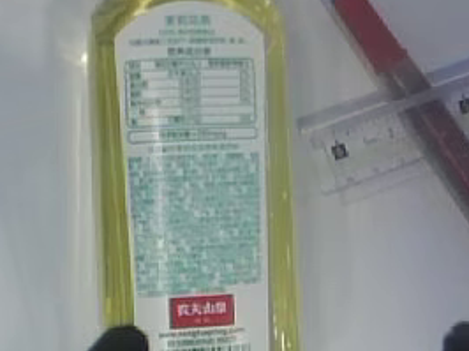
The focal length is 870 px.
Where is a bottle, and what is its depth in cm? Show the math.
Position in the image: (194, 133)
Opposite edges: (91, 111), (288, 102)
Size in the image = √((288 - 91)² + (111 - 102)²) = 197 px
Real size ≈ 5.9 cm
Depth = focal length · real size / size in the image = 870 · 5.9 / 197 = 26.1 cm
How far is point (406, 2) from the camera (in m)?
0.33
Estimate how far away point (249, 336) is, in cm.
25.0
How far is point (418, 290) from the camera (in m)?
0.32
